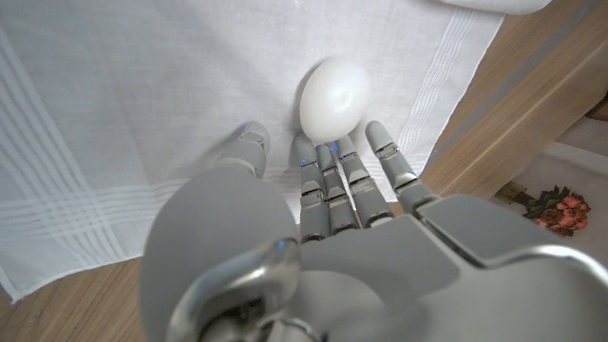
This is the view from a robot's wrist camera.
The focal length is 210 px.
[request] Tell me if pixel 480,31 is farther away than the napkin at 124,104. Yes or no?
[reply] Yes.
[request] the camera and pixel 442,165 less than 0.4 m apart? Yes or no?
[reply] Yes.
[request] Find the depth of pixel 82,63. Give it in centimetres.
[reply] It's about 9.8 cm away.
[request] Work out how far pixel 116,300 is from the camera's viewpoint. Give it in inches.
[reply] Roughly 7.0 in from the viewpoint.
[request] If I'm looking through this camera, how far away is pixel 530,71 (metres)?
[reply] Maybe 0.217 m.
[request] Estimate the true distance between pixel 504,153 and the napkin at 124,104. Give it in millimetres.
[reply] Just about 403 mm.
